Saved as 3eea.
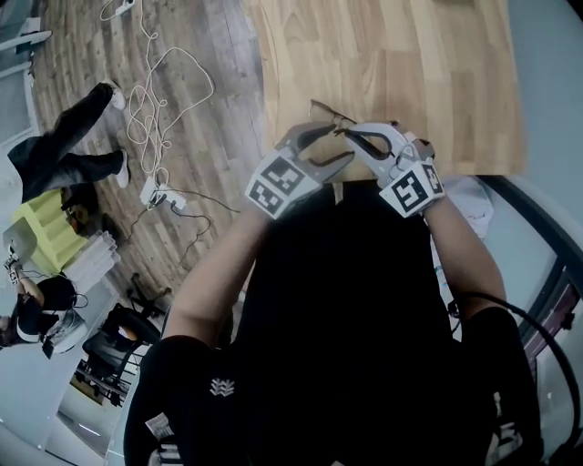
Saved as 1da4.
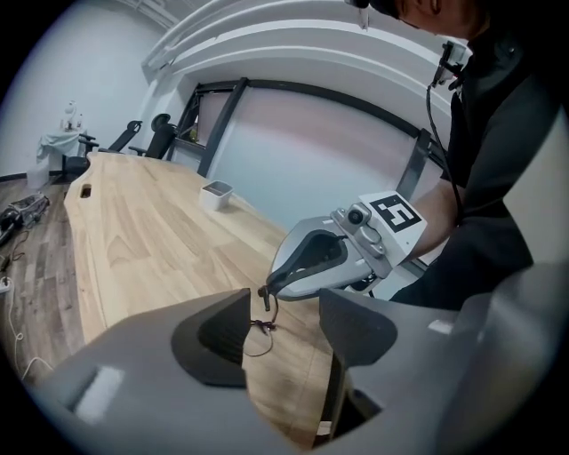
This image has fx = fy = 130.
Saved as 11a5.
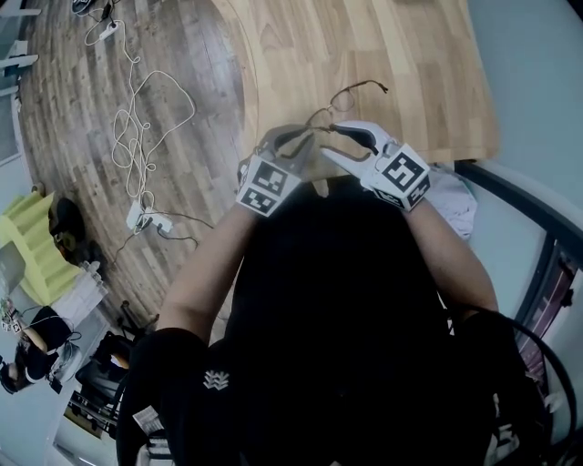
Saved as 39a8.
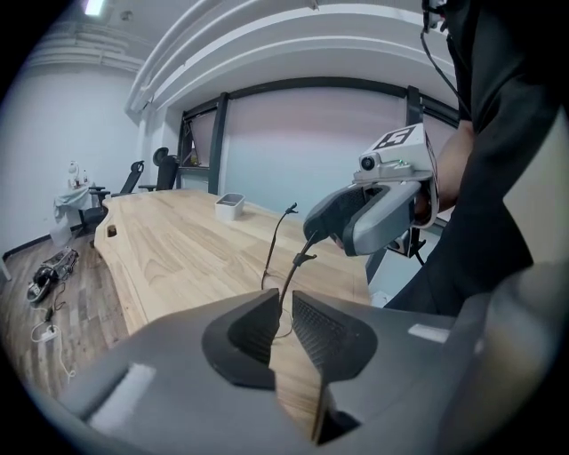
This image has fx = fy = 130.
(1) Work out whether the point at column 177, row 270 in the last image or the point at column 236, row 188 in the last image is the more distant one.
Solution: The point at column 236, row 188 in the last image.
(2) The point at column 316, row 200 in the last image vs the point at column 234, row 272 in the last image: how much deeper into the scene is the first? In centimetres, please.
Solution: 77.8 centimetres.
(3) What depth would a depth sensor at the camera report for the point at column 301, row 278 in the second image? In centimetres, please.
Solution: 11.6 centimetres.
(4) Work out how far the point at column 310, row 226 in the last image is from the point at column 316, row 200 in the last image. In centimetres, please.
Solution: 96.4 centimetres.
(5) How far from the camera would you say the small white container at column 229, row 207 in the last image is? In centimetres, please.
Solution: 51.6 centimetres.
